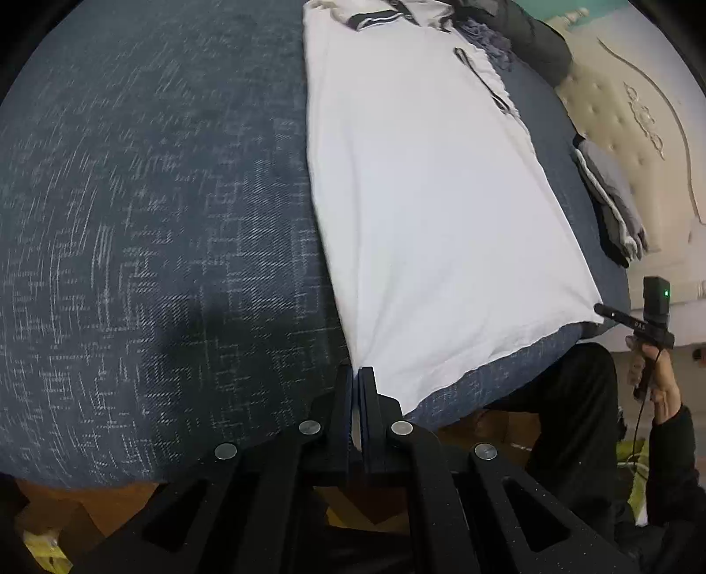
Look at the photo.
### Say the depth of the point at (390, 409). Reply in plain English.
The estimated depth of the point at (390, 409) from the camera is 99 millimetres.

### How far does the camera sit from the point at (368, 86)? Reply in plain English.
Relative to the camera, the point at (368, 86) sits at a depth of 223 millimetres.

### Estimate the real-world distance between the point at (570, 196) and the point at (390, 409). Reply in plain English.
Taking depth into account, the point at (570, 196) and the point at (390, 409) are 691 millimetres apart.

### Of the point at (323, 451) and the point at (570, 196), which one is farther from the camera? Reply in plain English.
For the point at (570, 196) versus the point at (323, 451), the deeper object is the point at (570, 196).

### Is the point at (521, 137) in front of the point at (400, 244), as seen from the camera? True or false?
False

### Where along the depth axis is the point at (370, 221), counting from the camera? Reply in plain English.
The camera is separated from the point at (370, 221) by 207 millimetres.

